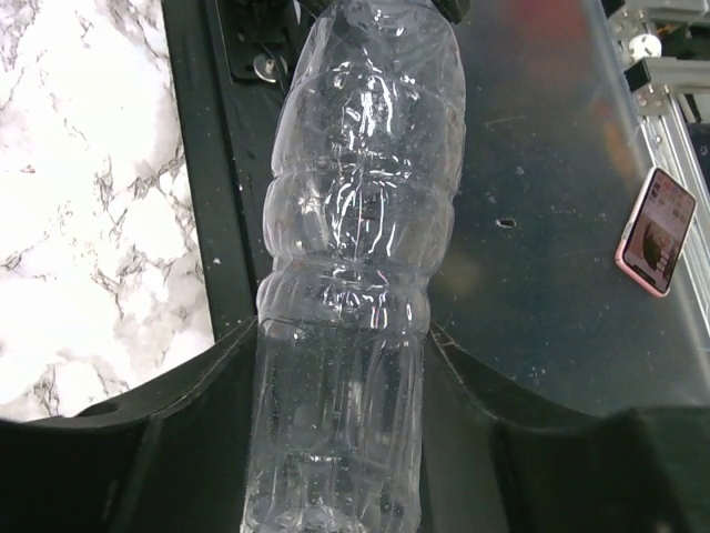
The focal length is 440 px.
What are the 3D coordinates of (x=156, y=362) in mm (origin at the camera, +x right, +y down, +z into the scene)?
(-147, 66, 315)

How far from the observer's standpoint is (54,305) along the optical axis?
11.86 inches

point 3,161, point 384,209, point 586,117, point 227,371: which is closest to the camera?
point 227,371

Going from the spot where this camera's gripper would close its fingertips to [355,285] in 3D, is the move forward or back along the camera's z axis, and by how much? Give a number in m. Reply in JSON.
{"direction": "back", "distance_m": 0.033}

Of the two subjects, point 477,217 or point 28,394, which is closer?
point 28,394

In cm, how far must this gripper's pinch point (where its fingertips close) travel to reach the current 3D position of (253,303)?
21.4

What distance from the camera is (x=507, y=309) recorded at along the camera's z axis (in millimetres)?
426

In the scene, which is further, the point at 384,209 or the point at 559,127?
the point at 559,127

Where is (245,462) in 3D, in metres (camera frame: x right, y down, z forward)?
(-0.026, 0.045, 0.101)

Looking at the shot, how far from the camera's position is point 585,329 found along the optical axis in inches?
17.87

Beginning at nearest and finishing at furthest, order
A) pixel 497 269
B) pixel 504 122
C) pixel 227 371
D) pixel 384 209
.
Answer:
pixel 227 371
pixel 384 209
pixel 497 269
pixel 504 122

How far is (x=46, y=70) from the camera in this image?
332 mm

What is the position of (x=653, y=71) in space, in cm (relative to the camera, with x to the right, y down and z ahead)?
(37.5, -25.4, 54.5)

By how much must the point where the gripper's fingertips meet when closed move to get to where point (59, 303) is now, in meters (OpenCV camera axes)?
(-0.204, 0.004, 0.153)

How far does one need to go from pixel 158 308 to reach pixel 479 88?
1.290ft

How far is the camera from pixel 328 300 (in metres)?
0.12

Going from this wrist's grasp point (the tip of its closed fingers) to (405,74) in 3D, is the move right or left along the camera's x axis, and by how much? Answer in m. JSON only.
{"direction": "right", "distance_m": 0.020}

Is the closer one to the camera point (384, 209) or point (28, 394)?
point (384, 209)

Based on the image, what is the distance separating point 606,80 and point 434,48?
1.792 ft

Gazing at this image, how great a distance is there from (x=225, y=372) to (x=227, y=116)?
13.06 inches

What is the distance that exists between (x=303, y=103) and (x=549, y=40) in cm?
53.1

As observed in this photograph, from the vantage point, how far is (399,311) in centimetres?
11.9

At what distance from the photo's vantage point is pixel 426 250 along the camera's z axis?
12.1cm

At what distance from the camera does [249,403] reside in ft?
0.34

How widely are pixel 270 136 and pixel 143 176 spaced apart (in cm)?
11.0

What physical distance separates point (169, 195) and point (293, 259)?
0.27 m

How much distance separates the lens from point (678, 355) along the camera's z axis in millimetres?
491
